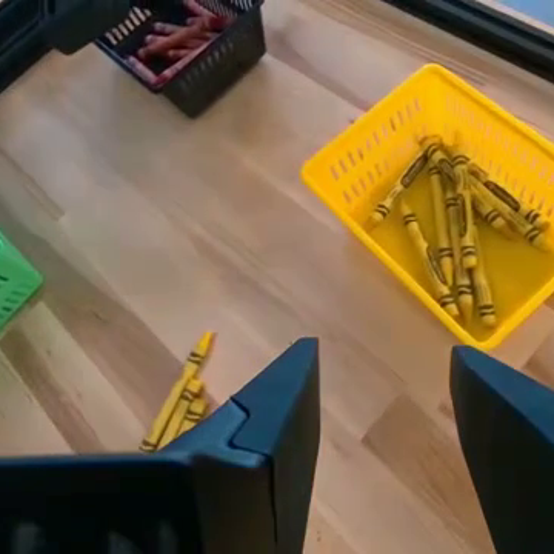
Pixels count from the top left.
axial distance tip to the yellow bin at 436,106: 249 millimetres.
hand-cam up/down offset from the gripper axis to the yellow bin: Up: 45 millimetres.
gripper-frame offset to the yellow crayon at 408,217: Right: 26 millimetres, down: 22 millimetres and forward: 223 millimetres.
